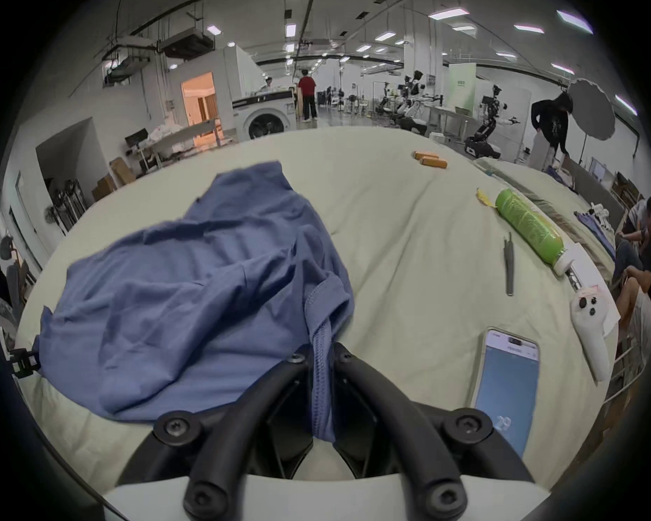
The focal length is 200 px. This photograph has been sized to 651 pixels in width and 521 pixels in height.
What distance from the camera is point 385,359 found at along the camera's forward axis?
129mm

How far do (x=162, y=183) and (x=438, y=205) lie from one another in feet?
2.584

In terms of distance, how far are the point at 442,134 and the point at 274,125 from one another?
11.553ft

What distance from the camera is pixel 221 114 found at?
461.0cm

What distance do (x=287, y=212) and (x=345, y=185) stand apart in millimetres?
127

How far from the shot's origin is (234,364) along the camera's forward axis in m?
0.103

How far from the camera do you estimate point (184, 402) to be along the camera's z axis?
0.276 ft

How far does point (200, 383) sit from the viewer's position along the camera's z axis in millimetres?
93

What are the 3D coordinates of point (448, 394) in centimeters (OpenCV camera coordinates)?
(8.8, 9.6, 10.3)

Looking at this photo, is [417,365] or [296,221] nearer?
[417,365]

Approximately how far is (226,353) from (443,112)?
5436 mm

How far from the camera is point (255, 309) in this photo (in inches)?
5.07

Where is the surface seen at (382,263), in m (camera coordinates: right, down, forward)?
(0.057, 0.003, 0.195)

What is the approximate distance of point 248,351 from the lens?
0.357ft

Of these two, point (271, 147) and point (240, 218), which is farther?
point (271, 147)

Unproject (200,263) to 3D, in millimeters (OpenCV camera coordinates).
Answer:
(-116, 3, 162)

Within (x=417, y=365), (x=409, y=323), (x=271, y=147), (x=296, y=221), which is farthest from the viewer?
(x=271, y=147)

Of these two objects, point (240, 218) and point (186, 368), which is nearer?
point (186, 368)

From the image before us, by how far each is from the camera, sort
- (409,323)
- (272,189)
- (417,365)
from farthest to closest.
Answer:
1. (272,189)
2. (409,323)
3. (417,365)

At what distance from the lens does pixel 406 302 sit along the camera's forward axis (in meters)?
0.161

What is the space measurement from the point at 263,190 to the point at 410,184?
253 mm

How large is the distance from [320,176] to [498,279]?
1.093ft

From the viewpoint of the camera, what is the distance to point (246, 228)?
239mm
